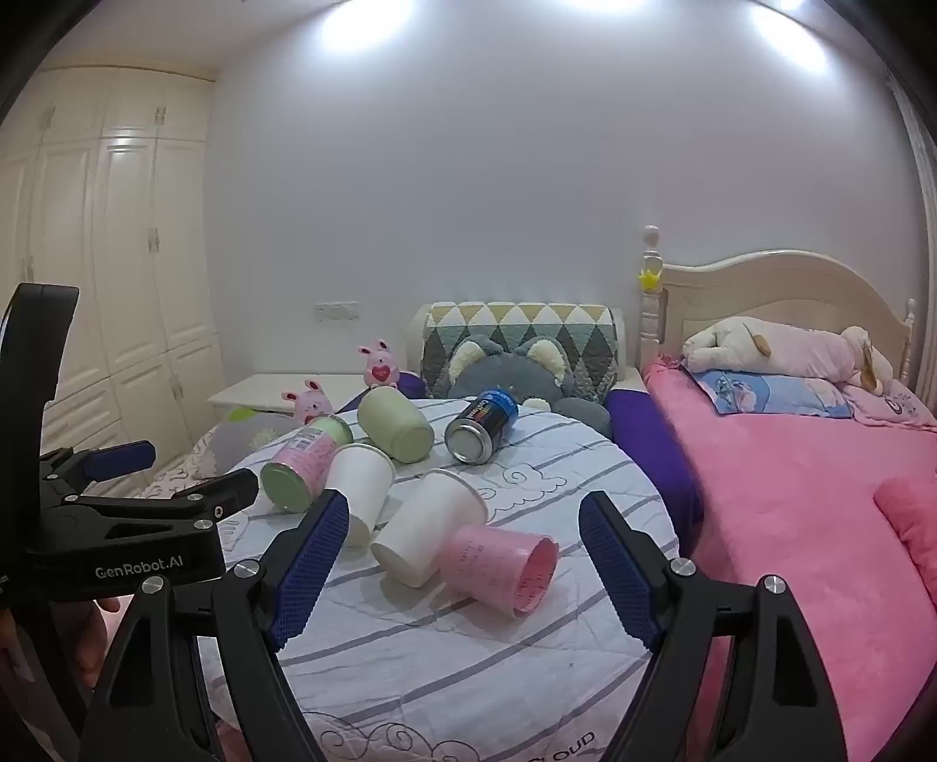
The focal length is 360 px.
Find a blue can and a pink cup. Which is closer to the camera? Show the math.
Blue can: pixel (473, 435), depth ≈ 42.4 cm
Pink cup: pixel (505, 570), depth ≈ 22.1 cm
Depths: 22.1 < 42.4
Answer: pink cup
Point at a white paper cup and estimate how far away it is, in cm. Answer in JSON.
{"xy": [362, 472], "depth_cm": 33.7}
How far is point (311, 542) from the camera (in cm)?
8.6
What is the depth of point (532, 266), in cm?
123.0
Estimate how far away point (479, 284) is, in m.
1.308
